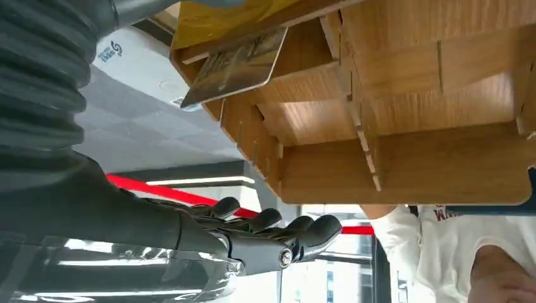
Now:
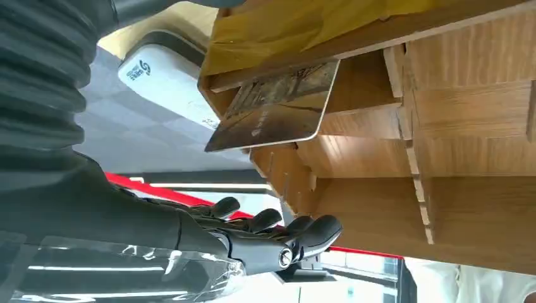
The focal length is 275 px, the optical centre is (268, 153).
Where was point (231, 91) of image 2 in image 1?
[199, 62]
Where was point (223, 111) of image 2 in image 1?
[194, 77]
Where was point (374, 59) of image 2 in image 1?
[317, 27]
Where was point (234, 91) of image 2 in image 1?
[202, 61]
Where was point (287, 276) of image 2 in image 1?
hidden
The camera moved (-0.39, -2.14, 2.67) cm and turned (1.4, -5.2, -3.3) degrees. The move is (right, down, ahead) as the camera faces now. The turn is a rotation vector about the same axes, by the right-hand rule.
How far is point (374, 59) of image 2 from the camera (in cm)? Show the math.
Same point in image 1: (317, 27)
Lens distortion: small
With the camera's turn undone = (317, 27) rotated by (-1.4, 5.2, 3.3) degrees = (350, 36)
Parallax in x = 350 - 374 = -24 px
Pixels from centre = 350 - 268 = 82 px
Depth = (focal length · move right - pixels from centre · move ahead) / parallax = (275 · (-0.39) - 82 · 2.67) / (-24) = (-107.25 - 218.94) / (-24) = -326.19 / (-24) = 13.6 cm
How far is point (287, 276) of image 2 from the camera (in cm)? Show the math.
Same point in image 1: hidden, so can't triangulate
Depth by eye ≈ 116.3 cm
